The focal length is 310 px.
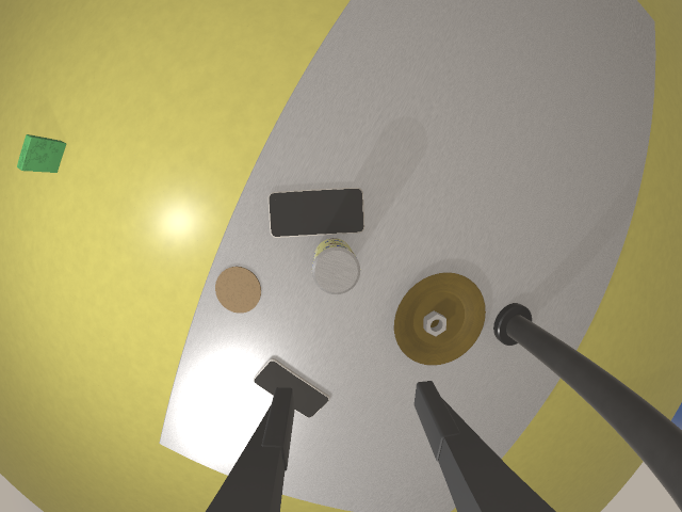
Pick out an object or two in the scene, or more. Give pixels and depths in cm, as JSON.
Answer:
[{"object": "can", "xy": [335, 267], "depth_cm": 41.6}, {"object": "phone", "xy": [317, 212], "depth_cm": 51.6}, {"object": "coaster", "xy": [238, 289], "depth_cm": 53.3}, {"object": "plate", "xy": [447, 302], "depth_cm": 55.9}, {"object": "nut", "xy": [437, 329], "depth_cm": 55.4}]

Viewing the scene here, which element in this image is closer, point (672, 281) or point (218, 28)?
point (218, 28)

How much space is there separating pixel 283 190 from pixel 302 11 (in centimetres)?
110.9

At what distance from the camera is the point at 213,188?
1.176 meters

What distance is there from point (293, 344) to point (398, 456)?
0.384 m

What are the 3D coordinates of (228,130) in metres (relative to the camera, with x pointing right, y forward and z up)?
(-0.457, 1.141, 0.509)

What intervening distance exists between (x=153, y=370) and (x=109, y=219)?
0.767 meters

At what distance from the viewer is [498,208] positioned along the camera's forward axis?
540mm

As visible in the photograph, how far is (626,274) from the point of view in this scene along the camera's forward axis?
53.86 inches

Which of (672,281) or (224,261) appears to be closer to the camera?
(224,261)

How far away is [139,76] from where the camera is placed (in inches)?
41.80

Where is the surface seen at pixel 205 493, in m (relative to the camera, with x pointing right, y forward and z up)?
(-0.865, 1.448, -1.509)

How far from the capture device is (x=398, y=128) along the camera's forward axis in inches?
19.97

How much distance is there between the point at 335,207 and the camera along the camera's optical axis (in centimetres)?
51.6

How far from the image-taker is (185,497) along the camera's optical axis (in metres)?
1.454

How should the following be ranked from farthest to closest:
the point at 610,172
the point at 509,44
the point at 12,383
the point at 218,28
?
the point at 12,383 > the point at 218,28 > the point at 610,172 > the point at 509,44

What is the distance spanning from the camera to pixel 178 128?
1123 mm

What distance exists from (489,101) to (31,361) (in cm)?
265.0
